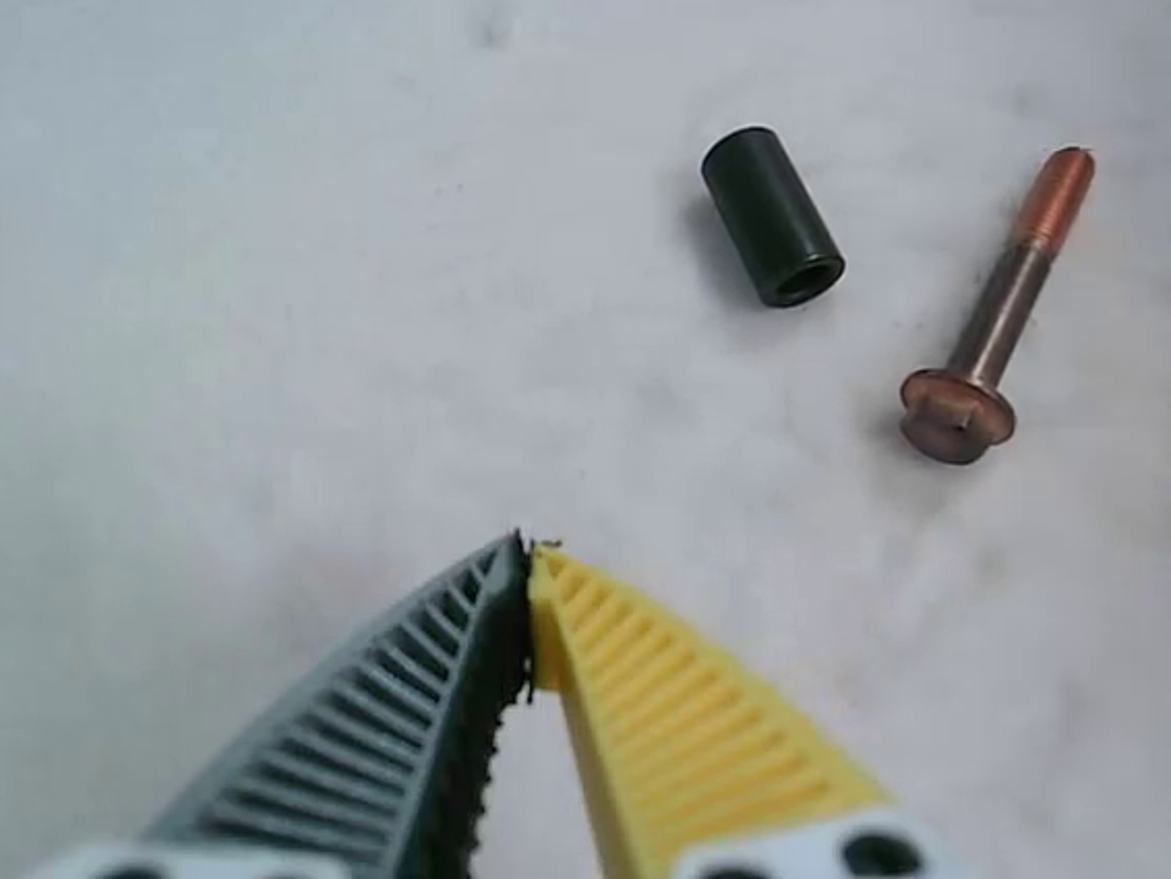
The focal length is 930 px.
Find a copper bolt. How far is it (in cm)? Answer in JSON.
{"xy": [998, 311], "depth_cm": 17.8}
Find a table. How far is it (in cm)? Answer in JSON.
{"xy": [234, 197], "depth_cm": 22.8}
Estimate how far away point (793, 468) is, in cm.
18.1
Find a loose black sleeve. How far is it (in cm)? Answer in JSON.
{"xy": [770, 220], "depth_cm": 18.7}
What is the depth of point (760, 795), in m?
0.085
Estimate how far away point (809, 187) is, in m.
0.208
